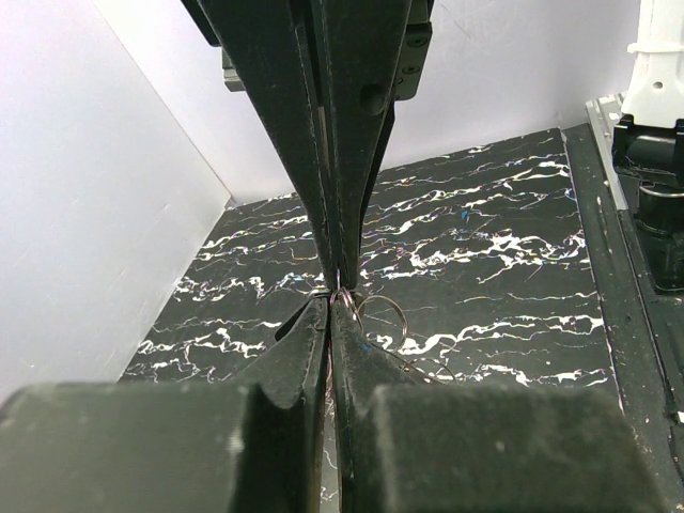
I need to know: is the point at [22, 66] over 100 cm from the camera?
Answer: no
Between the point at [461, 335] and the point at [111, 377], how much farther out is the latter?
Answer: approx. 22.2 cm
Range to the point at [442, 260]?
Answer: approx. 56.7 cm
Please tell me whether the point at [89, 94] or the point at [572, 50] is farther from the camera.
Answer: the point at [89, 94]
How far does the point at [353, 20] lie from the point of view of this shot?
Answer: approx. 9.9 cm
